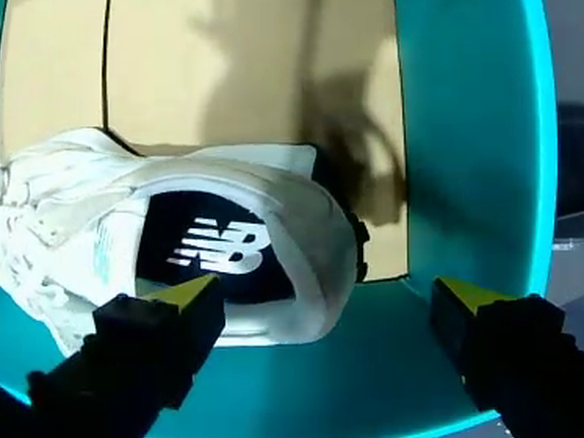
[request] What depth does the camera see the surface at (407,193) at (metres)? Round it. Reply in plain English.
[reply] In this image, the depth of the surface at (407,193) is roughly 0.21 m.
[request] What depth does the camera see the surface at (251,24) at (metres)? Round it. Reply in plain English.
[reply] In this image, the depth of the surface at (251,24) is roughly 0.19 m.
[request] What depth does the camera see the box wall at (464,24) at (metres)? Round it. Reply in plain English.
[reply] In this image, the depth of the box wall at (464,24) is roughly 0.10 m.
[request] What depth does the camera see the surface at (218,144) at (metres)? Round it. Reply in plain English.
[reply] In this image, the depth of the surface at (218,144) is roughly 0.21 m.
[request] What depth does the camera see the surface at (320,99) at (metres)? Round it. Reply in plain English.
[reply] In this image, the depth of the surface at (320,99) is roughly 0.20 m.
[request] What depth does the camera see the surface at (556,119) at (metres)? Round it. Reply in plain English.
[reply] In this image, the depth of the surface at (556,119) is roughly 0.07 m.
